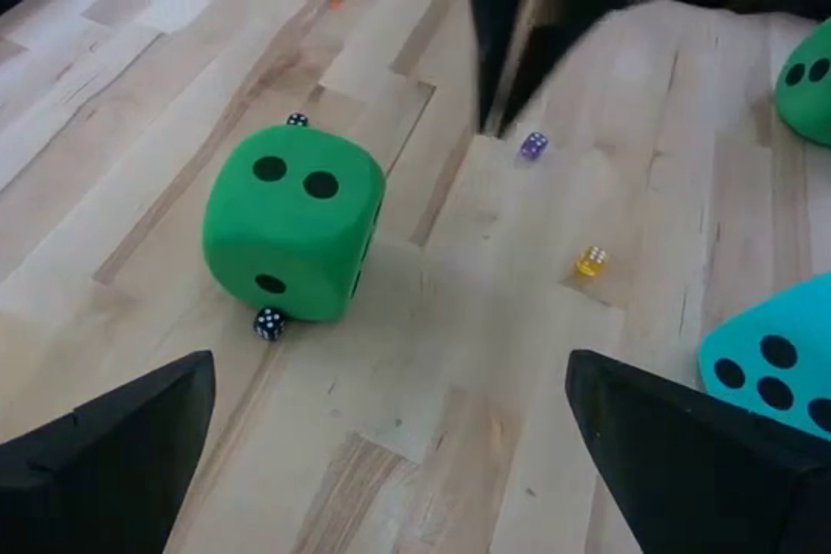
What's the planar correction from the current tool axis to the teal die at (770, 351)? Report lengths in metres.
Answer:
Move 0.197 metres right and 0.060 metres down.
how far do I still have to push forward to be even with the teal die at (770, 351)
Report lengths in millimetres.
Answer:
121 millimetres along the approach axis.
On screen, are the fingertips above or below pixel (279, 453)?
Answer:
The fingertips appear above pixel (279, 453) in the 2D image.
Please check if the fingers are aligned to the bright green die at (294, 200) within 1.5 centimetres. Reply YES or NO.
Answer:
NO
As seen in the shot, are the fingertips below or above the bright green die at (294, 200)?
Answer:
In the shot, the fingertips are below the bright green die at (294, 200).
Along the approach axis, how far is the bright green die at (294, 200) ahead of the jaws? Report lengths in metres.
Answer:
Around 0.137 metres to go.
